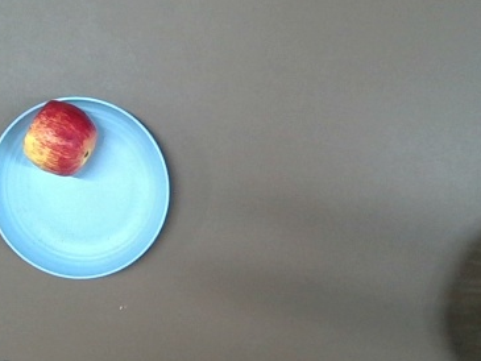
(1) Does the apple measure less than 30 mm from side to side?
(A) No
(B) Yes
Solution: A
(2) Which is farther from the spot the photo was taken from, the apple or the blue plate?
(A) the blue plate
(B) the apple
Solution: A
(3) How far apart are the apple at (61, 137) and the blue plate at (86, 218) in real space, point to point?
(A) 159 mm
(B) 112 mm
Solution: B
